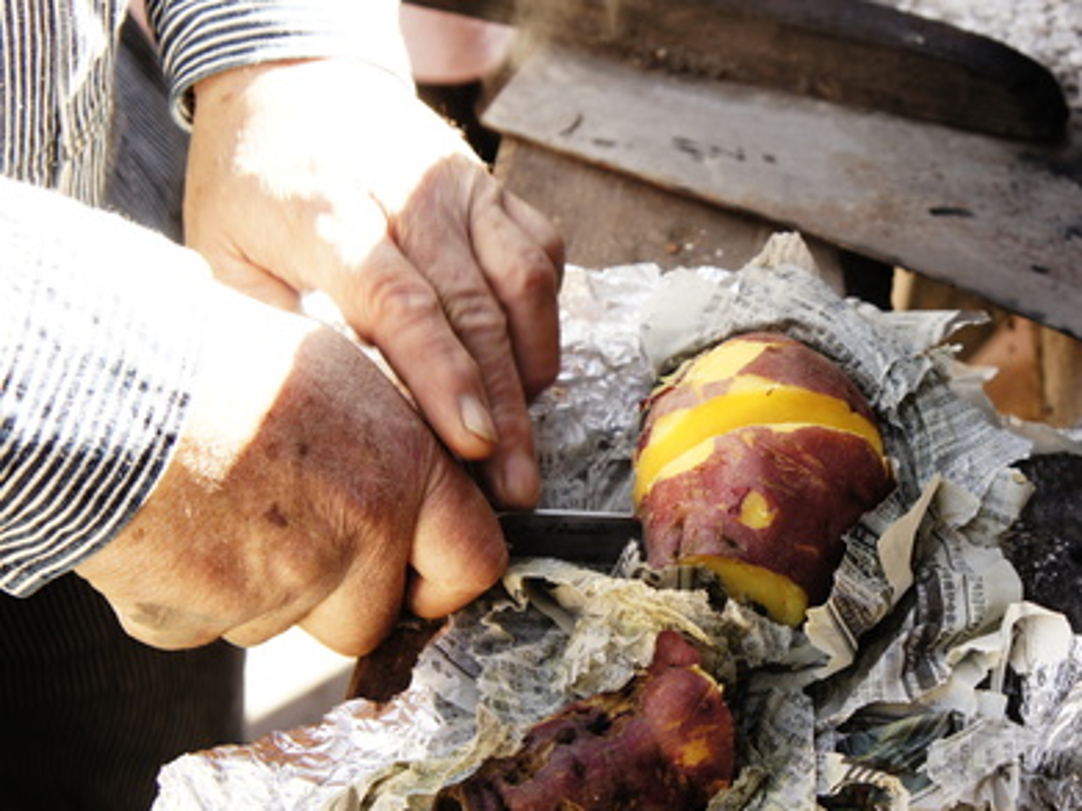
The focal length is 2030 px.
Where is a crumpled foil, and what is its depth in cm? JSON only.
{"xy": [809, 701], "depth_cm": 86.3}
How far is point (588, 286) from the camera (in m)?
1.071
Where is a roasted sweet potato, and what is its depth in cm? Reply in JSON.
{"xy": [601, 759], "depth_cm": 81.1}
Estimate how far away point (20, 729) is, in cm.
101.8
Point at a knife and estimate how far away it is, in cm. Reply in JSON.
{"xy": [571, 535], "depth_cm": 93.3}
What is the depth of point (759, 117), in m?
1.228
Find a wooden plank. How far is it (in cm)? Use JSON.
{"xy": [928, 192], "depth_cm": 117.4}
